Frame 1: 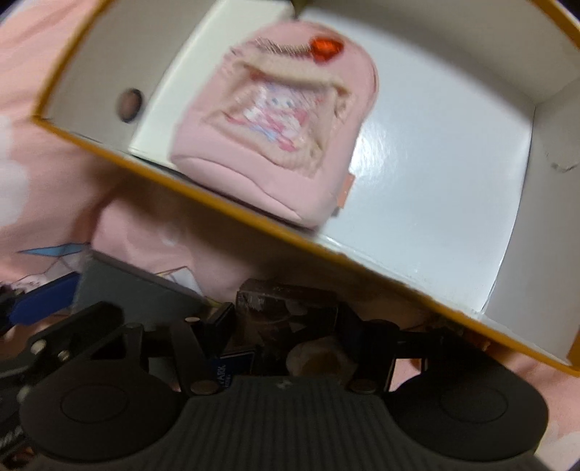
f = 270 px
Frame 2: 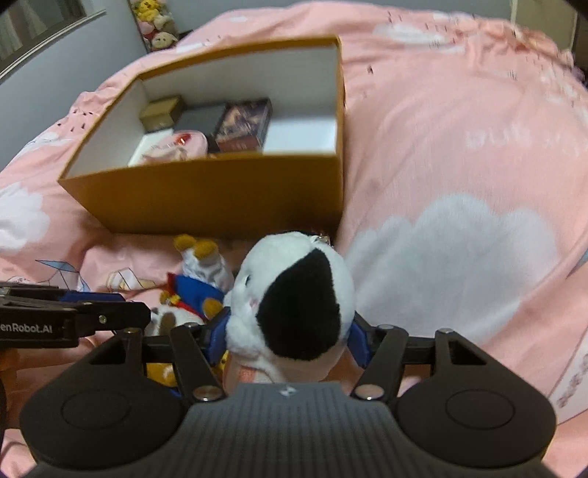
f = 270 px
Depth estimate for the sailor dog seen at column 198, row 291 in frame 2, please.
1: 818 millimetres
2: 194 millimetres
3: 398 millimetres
2: 194 millimetres
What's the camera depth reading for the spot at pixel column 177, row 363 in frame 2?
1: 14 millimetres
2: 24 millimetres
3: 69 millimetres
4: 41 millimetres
3: 69 millimetres
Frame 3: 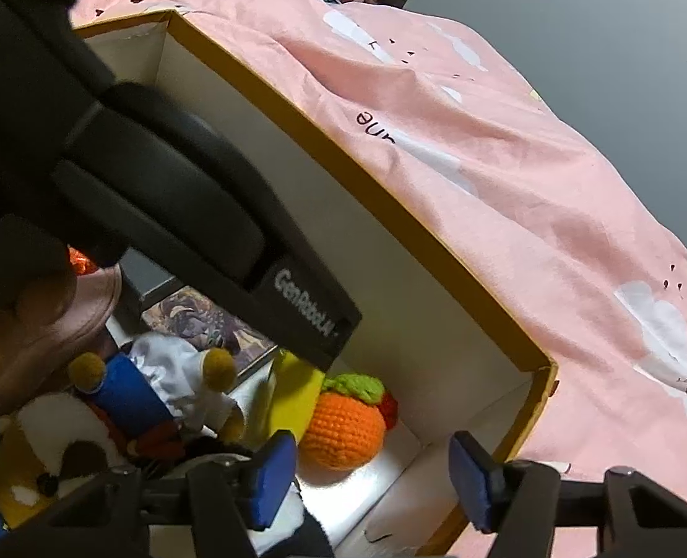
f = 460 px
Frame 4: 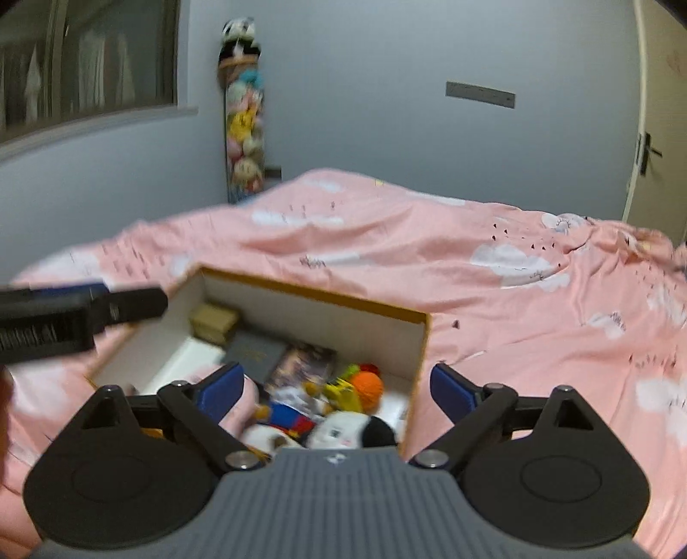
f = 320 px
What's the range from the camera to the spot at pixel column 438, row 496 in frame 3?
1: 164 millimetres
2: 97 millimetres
1: 164 millimetres
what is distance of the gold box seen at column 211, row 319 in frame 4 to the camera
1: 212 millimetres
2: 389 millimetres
2: 389 millimetres
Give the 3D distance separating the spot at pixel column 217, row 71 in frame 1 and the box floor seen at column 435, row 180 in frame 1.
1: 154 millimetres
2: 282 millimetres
1: 154 millimetres
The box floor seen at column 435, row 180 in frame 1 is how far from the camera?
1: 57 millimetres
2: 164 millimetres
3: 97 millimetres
2: 164 millimetres
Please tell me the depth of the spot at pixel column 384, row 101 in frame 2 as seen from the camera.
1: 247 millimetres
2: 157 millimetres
1: 247 millimetres
